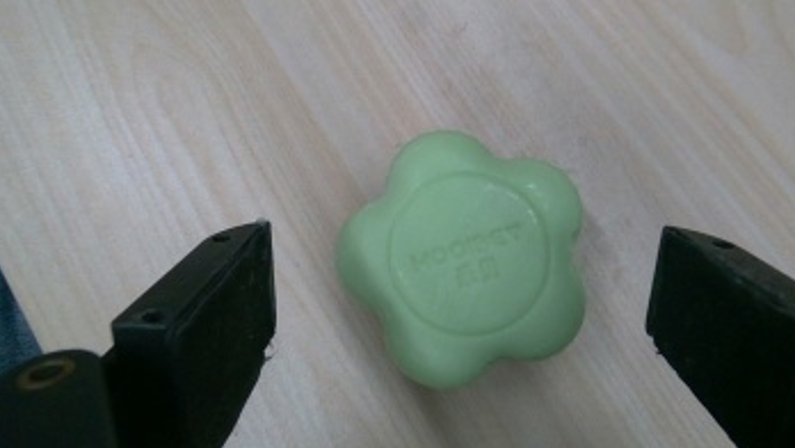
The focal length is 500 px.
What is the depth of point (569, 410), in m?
0.150
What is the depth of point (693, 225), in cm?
15.7
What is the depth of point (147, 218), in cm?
15.6
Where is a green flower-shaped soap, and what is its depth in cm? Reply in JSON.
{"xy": [455, 248], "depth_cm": 11.9}
